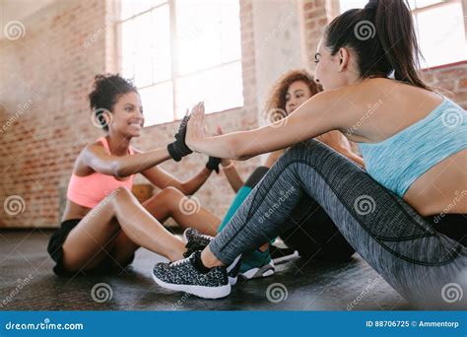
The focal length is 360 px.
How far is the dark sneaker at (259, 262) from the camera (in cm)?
129.9
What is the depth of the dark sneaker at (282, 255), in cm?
174.9
